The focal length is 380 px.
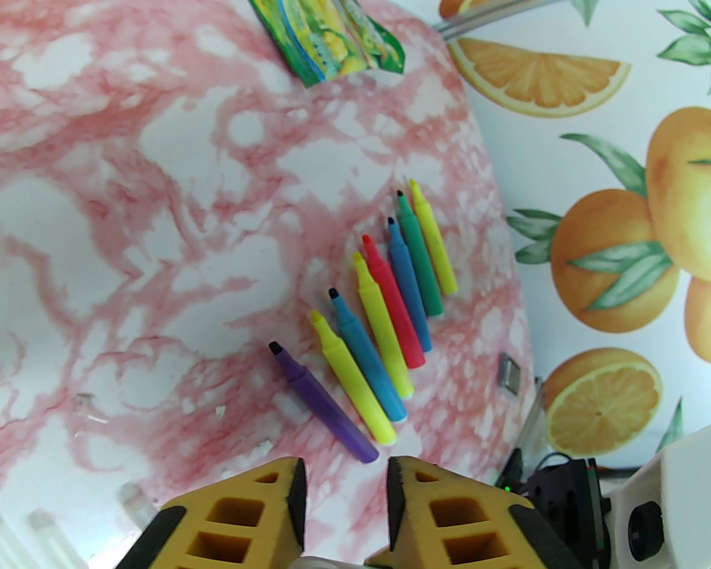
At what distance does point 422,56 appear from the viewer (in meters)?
0.45

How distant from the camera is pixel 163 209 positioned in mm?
173

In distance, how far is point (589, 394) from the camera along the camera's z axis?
2.042 ft

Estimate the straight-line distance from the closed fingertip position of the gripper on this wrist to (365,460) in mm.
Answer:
174

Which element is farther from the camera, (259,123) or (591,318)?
(591,318)

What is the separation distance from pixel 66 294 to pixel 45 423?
0.195 feet

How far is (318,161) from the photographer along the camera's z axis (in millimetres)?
262

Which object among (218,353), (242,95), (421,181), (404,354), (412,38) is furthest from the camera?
(412,38)

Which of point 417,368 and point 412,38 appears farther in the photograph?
point 412,38

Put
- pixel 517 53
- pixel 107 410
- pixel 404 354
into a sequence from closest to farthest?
1. pixel 107 410
2. pixel 404 354
3. pixel 517 53

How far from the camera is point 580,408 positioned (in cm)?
64.1

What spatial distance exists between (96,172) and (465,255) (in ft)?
1.28

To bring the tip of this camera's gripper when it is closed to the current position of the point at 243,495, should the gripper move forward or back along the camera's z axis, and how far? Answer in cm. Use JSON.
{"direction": "back", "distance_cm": 2.4}

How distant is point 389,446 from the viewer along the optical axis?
0.28 meters

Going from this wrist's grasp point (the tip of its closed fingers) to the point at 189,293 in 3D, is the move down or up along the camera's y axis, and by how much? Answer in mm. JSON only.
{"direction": "up", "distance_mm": 42}

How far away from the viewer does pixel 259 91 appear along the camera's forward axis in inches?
8.96

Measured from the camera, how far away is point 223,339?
0.630ft

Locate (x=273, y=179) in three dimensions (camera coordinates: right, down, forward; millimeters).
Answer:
(-45, -68, 230)

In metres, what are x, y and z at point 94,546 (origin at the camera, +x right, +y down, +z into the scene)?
(-0.121, 0.126, 0.112)

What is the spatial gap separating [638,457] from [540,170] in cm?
66.6

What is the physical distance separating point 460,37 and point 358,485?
2.407ft

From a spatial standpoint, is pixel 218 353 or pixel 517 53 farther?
pixel 517 53

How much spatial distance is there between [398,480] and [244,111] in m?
0.22

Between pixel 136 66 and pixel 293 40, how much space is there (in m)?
0.12

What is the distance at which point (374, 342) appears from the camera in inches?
11.16

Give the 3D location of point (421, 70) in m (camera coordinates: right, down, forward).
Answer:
(0.101, -0.286, 0.431)

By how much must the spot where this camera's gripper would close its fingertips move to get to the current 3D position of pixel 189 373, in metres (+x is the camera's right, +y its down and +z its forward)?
(-0.073, -0.002, 0.083)
